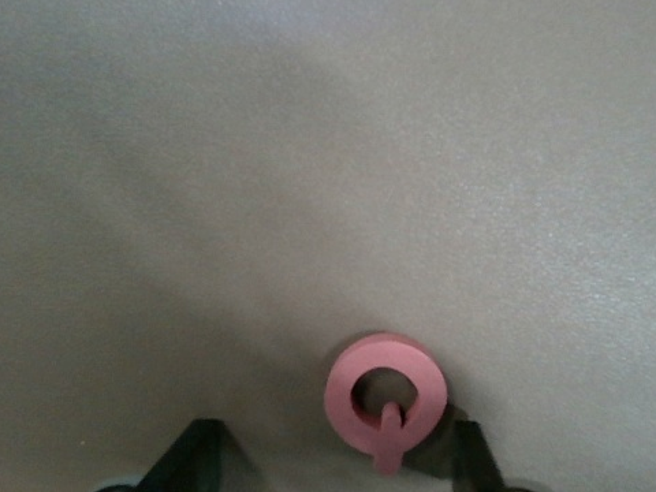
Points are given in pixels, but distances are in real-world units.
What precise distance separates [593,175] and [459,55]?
0.047 metres

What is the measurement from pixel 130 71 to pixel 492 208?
0.098m

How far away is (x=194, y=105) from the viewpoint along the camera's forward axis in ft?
0.446

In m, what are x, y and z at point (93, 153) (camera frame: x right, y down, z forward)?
(-0.059, -0.023, 0.139)

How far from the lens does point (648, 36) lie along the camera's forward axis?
0.420 feet

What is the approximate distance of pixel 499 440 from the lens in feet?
0.477

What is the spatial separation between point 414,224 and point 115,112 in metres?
0.081

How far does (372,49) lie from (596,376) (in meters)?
0.107

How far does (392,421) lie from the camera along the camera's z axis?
13.7 cm

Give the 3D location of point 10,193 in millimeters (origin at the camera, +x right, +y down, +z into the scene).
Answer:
(-81, -13, 141)

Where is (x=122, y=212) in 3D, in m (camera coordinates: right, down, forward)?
(-0.053, -0.009, 0.141)

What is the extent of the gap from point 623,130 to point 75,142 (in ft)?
0.460

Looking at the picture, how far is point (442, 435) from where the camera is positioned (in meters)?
0.146

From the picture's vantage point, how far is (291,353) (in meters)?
0.144

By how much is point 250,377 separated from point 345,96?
0.258 ft

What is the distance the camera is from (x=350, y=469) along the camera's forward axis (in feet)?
0.487

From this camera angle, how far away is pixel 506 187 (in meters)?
0.135

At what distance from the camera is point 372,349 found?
13.5 cm
